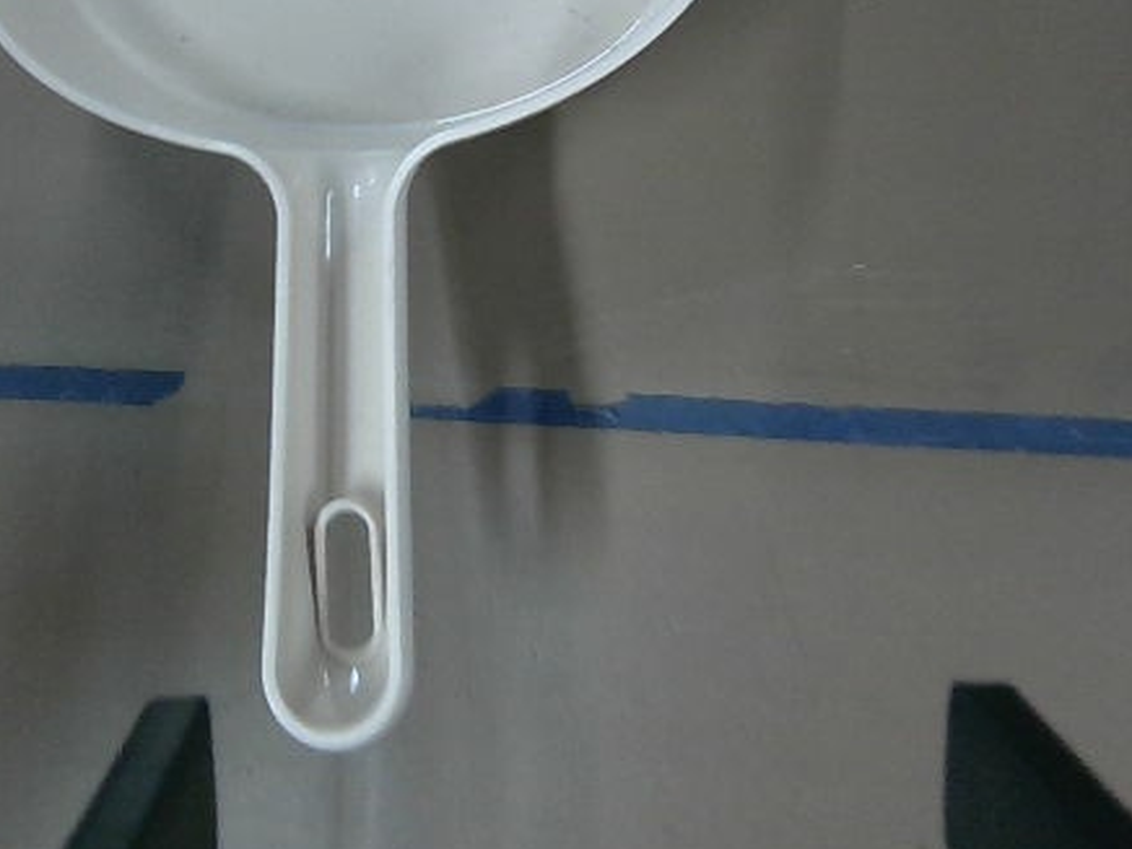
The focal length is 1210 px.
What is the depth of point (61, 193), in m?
0.305
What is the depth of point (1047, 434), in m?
0.277
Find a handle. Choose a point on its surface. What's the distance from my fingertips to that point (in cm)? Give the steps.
Where the fingertips would meet: pixel (569, 717), depth ≈ 16.0 cm
Handle: pixel (351, 341), depth ≈ 23.7 cm
Ahead = object depth - fingertip depth = 23.7 - 16.0 = 7.7 cm
Right of the fingertips ≈ -3.7 cm
Down from the fingertips ≈ -4.6 cm
Distance = √(ahead² + right² + down²) = √(7.7² + (-3.7)² + (-4.6)²) = 9.7 cm
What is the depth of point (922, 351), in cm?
28.1
